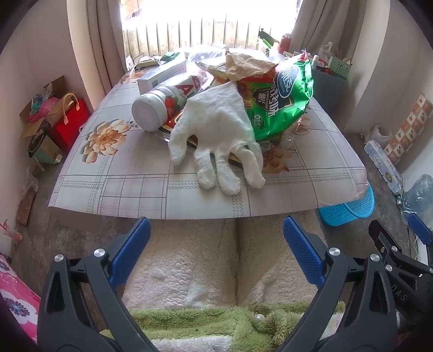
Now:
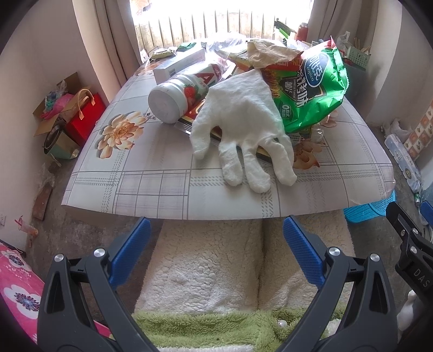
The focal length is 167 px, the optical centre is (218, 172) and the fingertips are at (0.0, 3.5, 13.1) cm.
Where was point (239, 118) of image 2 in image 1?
[213, 127]
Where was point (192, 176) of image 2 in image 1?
[170, 180]
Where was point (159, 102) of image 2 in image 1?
[141, 112]
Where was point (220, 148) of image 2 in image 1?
[195, 155]
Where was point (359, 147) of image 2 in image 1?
[330, 152]
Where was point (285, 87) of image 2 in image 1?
[258, 98]
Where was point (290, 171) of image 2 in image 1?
[258, 175]
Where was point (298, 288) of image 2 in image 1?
[273, 284]
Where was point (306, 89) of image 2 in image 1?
[277, 99]
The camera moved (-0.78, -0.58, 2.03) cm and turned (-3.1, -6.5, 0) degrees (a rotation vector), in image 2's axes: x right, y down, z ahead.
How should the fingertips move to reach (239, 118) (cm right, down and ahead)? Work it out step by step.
Match in image 1: (213, 127)
Lens distortion: small
Without the rotation = (213, 127) rotated by (3.1, 6.5, 0) degrees = (232, 117)
Parallax in x = 232 - 239 = -7 px, too small to triangulate
Depth by eye ≈ 20.7 cm
Right of the camera ≈ 2.8 cm
Down from the camera ≈ -7.0 cm
From the fingertips = (right, down, depth) - fingertips = (2.8, -7.0, 20.7) - (0.0, 3.5, 13.1) = (2.8, -10.5, 7.6) cm
Is that point where the fingertips would close? no
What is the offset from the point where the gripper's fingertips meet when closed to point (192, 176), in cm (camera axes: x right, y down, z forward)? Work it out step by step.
Match in image 1: (170, 180)
Lens distortion: small
Without the rotation = (170, 180) rotated by (3.1, 6.5, 0) degrees = (190, 171)
Parallax in y = 171 - 176 = -5 px, too small to triangulate
Depth by eye ≈ 19.9 cm
Right of the camera = (x - centre x) * depth / focal length = (192 - 218) * 19.9 / 167 = -3.1 cm
Down from the camera = (y - centre y) * depth / focal length = (176 - 172) * 19.9 / 167 = 0.5 cm
From the fingertips = (right, down, depth) - fingertips = (-3.1, 0.5, 19.9) - (0.0, 3.5, 13.1) = (-3.1, -3.0, 6.8) cm
Is that point where the fingertips would close? no
